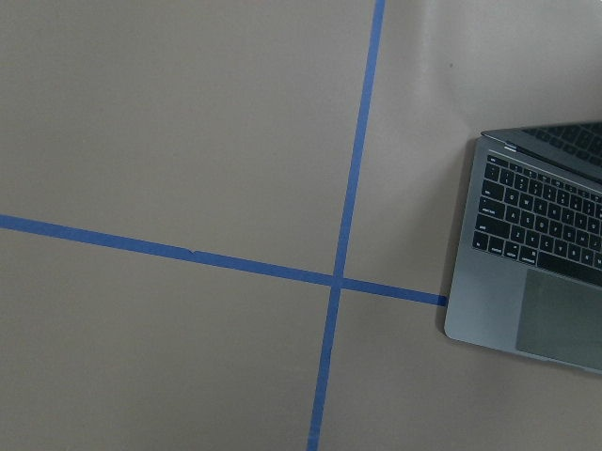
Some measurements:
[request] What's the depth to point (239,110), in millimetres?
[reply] 387 millimetres
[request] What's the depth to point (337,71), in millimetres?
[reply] 417 millimetres
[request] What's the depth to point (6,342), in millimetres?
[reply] 323 millimetres
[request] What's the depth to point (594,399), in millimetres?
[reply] 467 millimetres
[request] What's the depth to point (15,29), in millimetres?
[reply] 342 millimetres
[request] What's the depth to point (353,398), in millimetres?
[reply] 393 millimetres
